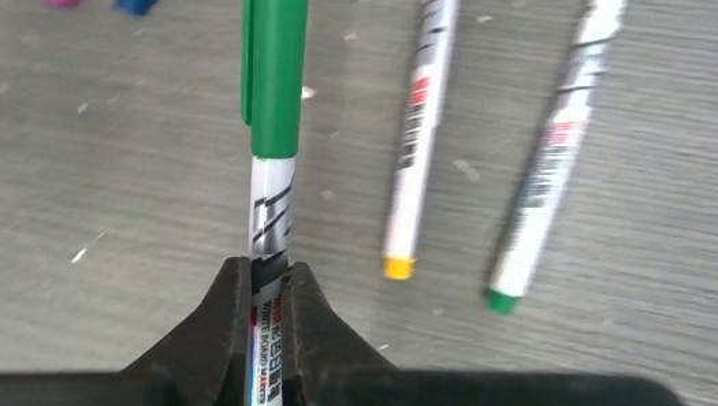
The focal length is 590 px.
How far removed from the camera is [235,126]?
21.0 cm

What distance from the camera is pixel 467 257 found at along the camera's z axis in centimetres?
21.3

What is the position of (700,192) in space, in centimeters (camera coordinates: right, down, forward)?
(10.9, -0.4, 20.6)

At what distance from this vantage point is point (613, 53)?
20.2 centimetres

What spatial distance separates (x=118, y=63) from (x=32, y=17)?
3.9 cm

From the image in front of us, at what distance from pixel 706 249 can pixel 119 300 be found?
207 mm

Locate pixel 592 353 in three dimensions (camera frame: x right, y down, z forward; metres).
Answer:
(0.079, 0.052, 0.215)

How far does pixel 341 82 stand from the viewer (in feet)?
0.679

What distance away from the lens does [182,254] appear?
21.8cm

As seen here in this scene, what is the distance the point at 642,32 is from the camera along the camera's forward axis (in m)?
0.201

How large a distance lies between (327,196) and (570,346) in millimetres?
99

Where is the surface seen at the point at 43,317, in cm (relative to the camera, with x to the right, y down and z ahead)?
(-12.8, 4.7, 22.4)

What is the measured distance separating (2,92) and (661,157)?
0.237 m

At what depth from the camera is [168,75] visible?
0.209m

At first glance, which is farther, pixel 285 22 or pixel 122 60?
pixel 122 60

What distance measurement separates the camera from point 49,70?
0.692 ft

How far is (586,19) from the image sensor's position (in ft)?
0.651

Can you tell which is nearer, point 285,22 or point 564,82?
point 285,22

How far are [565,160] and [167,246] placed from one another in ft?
0.470

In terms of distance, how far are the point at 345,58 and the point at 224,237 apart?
78mm
